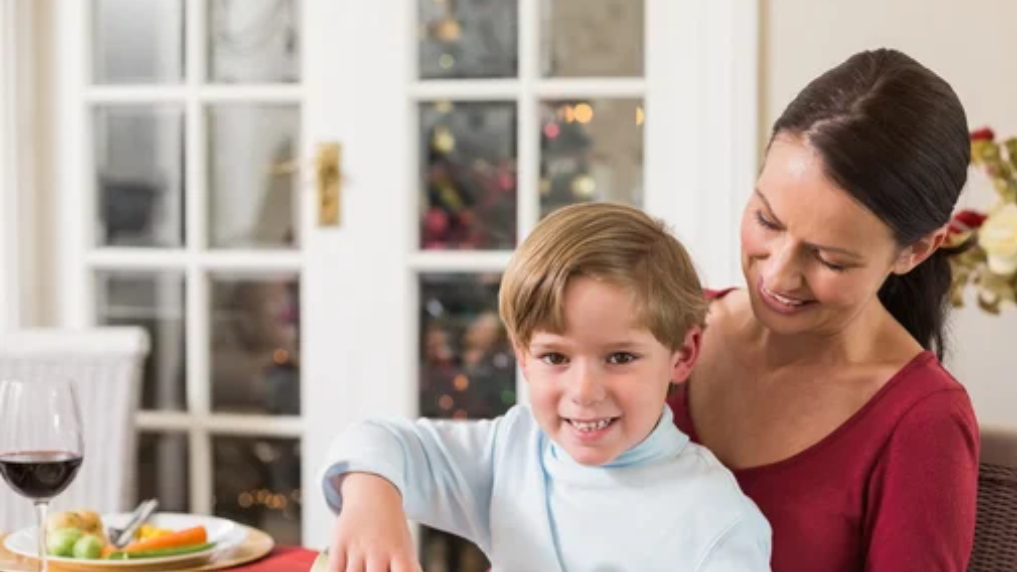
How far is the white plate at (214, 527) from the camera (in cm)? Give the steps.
Opposite edges: (0, 550), (254, 528)
Real size ~ 30.3 cm
Size in pixels = sqrt((254 - 0)**2 + (550 - 528)**2) = 255 px
Focal length ~ 1440 px
Depth = focal length * real size / size in pixels = 1440 * 30.3 / 255 = 171.1 cm
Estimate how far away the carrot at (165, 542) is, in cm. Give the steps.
Opposite edges: (123, 547), (207, 536)
Real size ~ 9.7 cm
Size in pixels = sqrt((207 - 123)**2 + (547 - 536)**2) = 85 px
Depth = focal length * real size / size in pixels = 1440 * 9.7 / 85 = 164.3 cm
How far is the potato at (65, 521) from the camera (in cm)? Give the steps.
Opposite edges: (48, 522), (86, 522)
Real size ~ 4.4 cm
Size in pixels = 86 - 48 = 38 px
Depth = focal length * real size / size in pixels = 1440 * 4.4 / 38 = 166.7 cm
